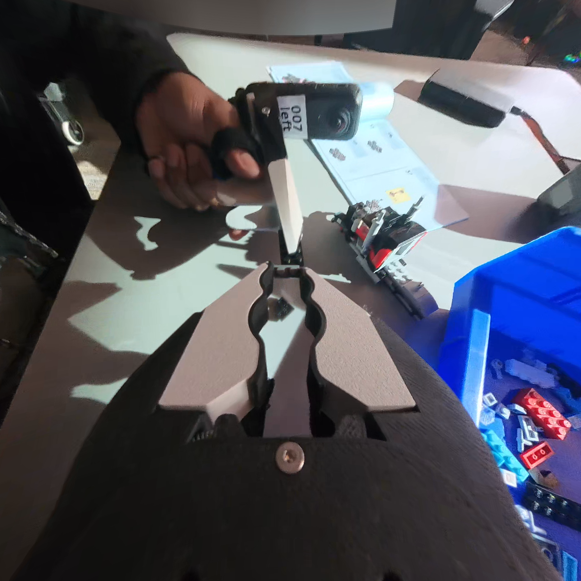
Check if the grey table at x=141, y=314 is closer to camera than the open instruction booklet at x=377, y=163.
yes
Let me know the depth of the blue bin at x=471, y=346. Give it in centimeters.
about 16.1 centimeters
What's the range from the camera to the point at x=544, y=407 in centimeters?
about 18.4 centimeters
distance from the grey table at x=141, y=314 to the open instruction booklet at x=377, y=163 in centimeters?
about 31.7 centimeters
Checking: how far is the point at x=491, y=39 from the blue bin at x=471, y=346 in centimeters?
about 447.2 centimeters
How far is the point at x=319, y=431 from me, looking through this camera in centimeters?
about 17.7 centimeters
Is the point at x=491, y=39 nearer to the camera than the point at x=495, y=434, or the other way round?
the point at x=495, y=434
The point at x=66, y=164 and the point at x=105, y=159: which one is nearer to the camera?
the point at x=66, y=164
